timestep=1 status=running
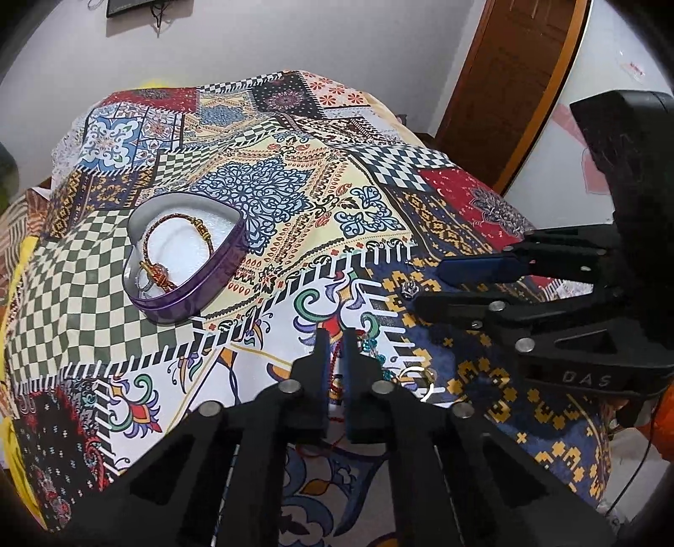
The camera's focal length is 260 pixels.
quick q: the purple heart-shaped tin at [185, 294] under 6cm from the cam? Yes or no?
No.
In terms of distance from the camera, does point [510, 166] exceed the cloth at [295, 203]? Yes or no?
Yes.
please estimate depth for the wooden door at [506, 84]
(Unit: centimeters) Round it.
115
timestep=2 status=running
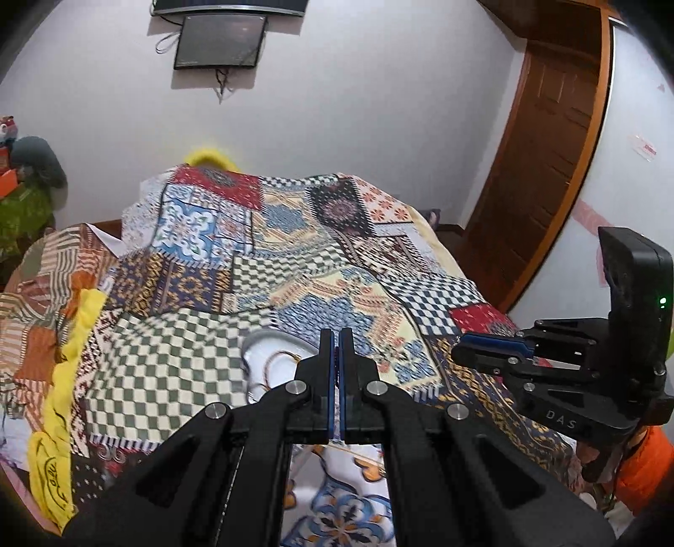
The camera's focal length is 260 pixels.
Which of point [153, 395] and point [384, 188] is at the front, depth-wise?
point [153, 395]
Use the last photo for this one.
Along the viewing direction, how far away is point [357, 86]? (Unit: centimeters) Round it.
115
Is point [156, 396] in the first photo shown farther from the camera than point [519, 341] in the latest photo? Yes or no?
No.
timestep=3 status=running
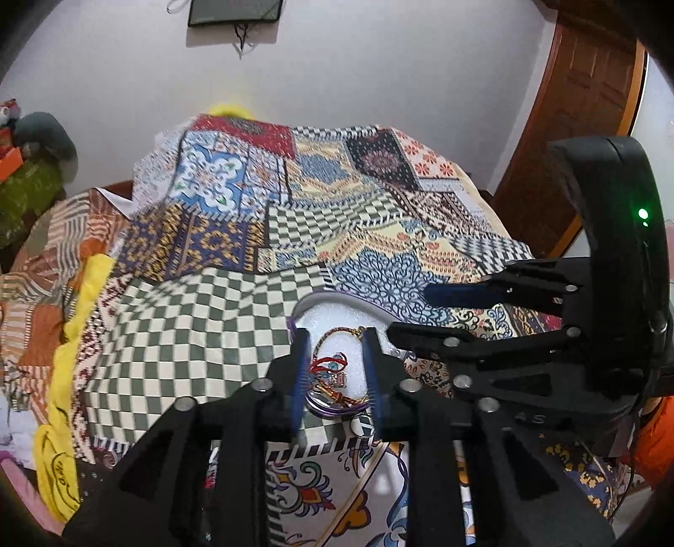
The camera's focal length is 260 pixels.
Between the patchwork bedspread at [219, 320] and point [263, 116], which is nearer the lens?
patchwork bedspread at [219, 320]
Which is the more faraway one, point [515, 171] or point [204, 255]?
point [515, 171]
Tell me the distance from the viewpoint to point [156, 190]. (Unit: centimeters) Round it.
34
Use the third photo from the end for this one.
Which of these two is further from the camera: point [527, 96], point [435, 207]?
point [527, 96]
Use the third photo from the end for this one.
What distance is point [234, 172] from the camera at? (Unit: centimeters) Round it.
25
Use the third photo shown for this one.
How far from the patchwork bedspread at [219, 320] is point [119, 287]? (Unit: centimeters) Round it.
19
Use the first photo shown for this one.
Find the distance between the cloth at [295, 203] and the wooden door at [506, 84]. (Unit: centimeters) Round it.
197
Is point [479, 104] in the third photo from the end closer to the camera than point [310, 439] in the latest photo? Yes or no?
No.
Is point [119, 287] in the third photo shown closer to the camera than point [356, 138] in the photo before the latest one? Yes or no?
Yes.
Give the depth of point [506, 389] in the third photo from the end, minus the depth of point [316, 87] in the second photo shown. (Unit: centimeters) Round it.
-98
